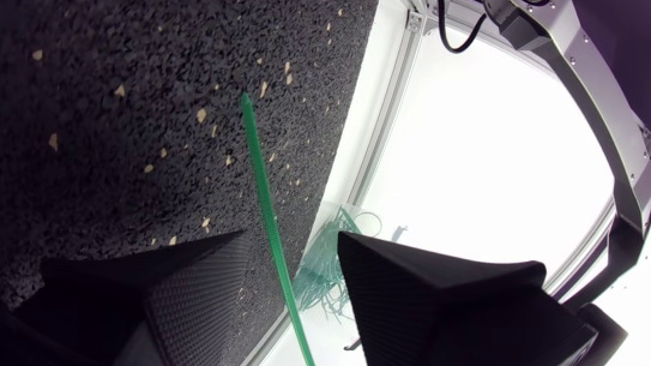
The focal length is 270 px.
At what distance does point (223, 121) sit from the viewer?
0.102 metres

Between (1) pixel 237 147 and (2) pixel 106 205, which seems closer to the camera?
(2) pixel 106 205

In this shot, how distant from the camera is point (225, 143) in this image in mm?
111

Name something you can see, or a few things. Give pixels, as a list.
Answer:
- strap (260, 180)

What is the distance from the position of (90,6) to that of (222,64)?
0.181 ft

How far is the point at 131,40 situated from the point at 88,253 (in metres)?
0.066

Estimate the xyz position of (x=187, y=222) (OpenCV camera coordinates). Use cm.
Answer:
(-6.0, 1.8, 10.9)

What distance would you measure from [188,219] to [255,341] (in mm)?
414

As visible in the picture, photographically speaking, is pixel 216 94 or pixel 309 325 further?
pixel 309 325

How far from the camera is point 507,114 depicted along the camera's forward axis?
0.539 metres

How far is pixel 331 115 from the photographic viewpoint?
0.234m

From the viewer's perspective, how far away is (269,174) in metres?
0.167

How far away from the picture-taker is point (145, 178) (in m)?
0.075

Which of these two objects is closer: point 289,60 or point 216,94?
point 216,94

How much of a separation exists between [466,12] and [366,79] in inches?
12.91

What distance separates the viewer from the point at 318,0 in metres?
0.123

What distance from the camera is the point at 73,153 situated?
0.046m

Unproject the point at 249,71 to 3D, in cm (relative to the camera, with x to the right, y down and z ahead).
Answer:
(-3.1, -4.6, 10.3)
